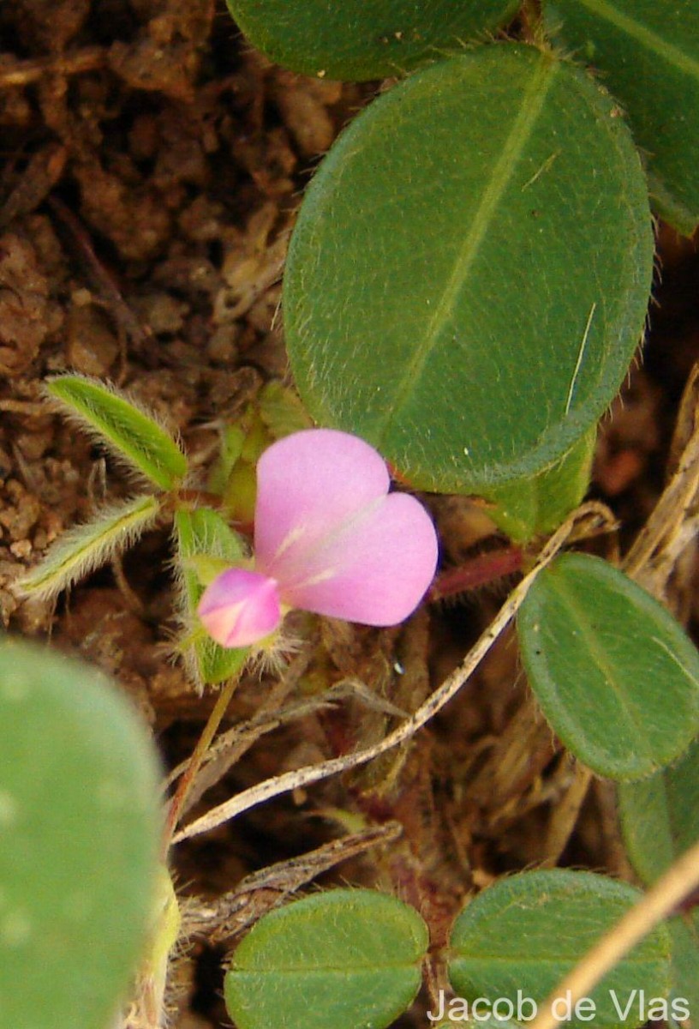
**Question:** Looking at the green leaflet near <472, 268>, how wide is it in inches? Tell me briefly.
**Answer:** Maybe 0.4 in.

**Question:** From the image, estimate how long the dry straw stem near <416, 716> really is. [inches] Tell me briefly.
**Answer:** Estimated 0.7 in.

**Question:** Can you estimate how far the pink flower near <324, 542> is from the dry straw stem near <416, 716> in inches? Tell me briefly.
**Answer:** Around 0.4 in, point to point.

